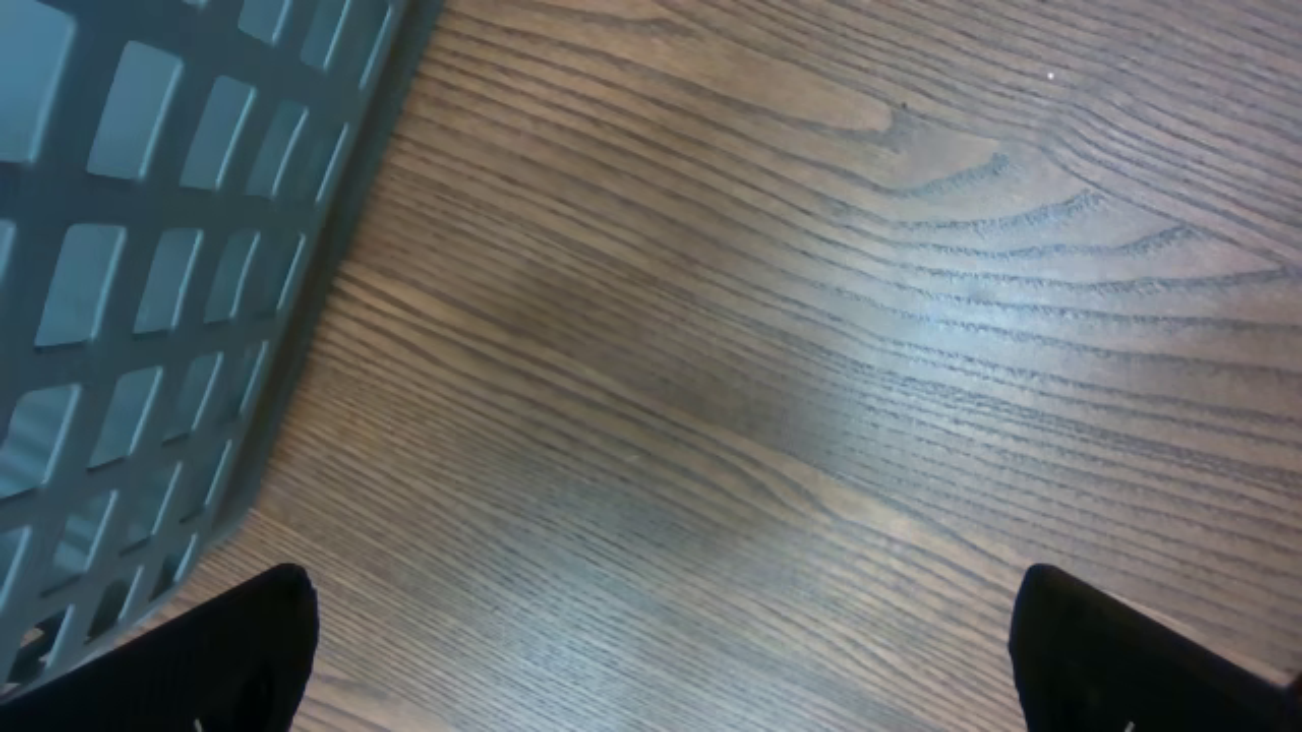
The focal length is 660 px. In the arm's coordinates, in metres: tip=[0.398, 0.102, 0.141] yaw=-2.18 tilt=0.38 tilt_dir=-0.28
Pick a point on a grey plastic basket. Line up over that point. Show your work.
Grey plastic basket: pixel (196, 129)
Going straight down, the gripper lands at: (704, 421)
Offset right in the picture ≈ -0.107 m
Offset up in the picture ≈ 0.080 m
Picture right, in the arm's axes = (cos(yaw), sin(yaw)) = (cos(-2.18), sin(-2.18)) = (-0.572, -0.820)
Picture up, in the arm's axes = (-sin(yaw), cos(yaw)) = (0.820, -0.572)
Move = offset right · picture right + offset up · picture up = -0.107 · (-0.572, -0.820) + 0.080 · (0.820, -0.572) = (0.127, 0.042) m
New position = tip + move = (0.398, 0.102) + (0.127, 0.042) = (0.525, 0.144) m
Length of the move = √(0.127² + 0.042²) = 0.134 m
Lined up to begin with (within 0.02 m)? 0.134 ≥ 0.02, so no
